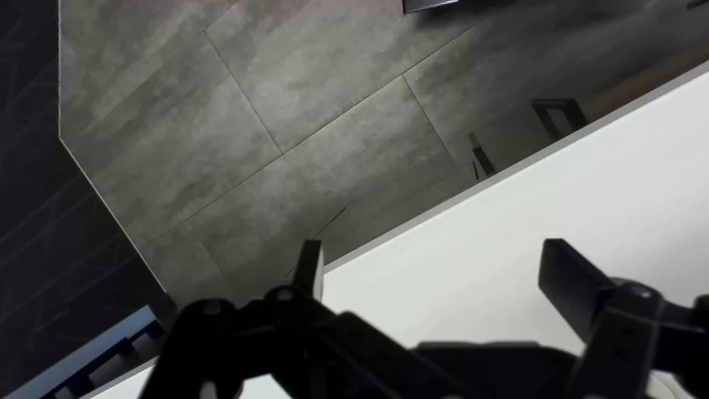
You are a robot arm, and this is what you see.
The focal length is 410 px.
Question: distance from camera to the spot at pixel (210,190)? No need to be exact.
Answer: It's about 157 cm away.

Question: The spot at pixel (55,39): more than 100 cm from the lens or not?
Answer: Yes.

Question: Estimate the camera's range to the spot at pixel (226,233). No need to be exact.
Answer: Somewhere near 159 cm.

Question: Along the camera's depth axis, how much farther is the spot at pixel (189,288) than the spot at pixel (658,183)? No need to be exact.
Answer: Estimated 136 cm.

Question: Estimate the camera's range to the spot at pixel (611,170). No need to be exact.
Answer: Approximately 34 cm.

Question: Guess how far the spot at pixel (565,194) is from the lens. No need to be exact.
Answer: Roughly 35 cm.

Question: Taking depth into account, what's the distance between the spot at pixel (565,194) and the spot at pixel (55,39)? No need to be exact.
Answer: Estimated: 190 cm.

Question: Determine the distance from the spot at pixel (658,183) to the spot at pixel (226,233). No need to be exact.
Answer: I get 147 cm.

